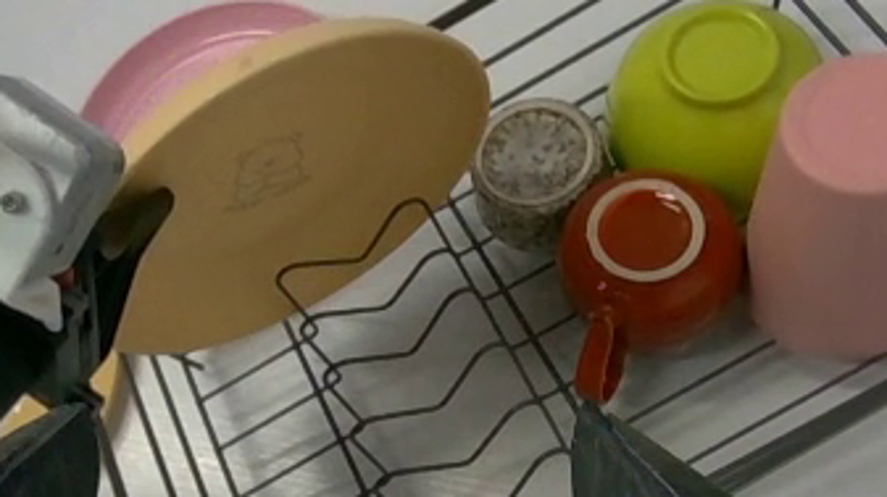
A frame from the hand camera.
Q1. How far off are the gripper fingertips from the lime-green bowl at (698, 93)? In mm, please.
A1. roughly 375 millimeters

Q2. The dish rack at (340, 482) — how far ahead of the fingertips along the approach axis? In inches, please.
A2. 7.5 inches more.

